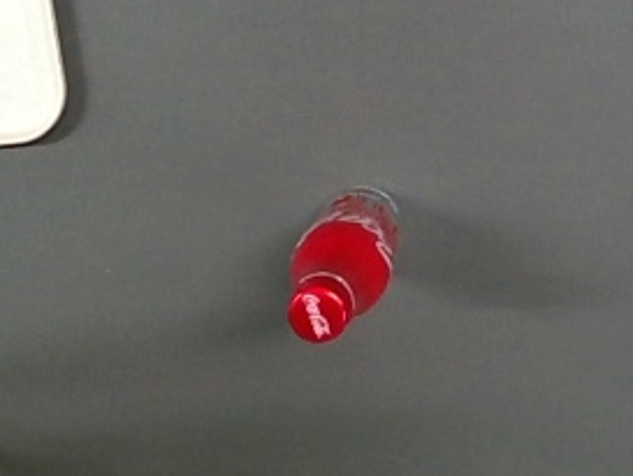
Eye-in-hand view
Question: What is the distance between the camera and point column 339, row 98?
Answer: 57 cm.

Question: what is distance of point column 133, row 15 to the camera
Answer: Approximately 57 cm.

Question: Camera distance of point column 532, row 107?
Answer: 55 cm or so.

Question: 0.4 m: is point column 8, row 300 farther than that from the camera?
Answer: Yes

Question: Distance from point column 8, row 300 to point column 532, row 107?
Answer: About 37 cm, straight-line.

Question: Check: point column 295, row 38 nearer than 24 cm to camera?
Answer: No

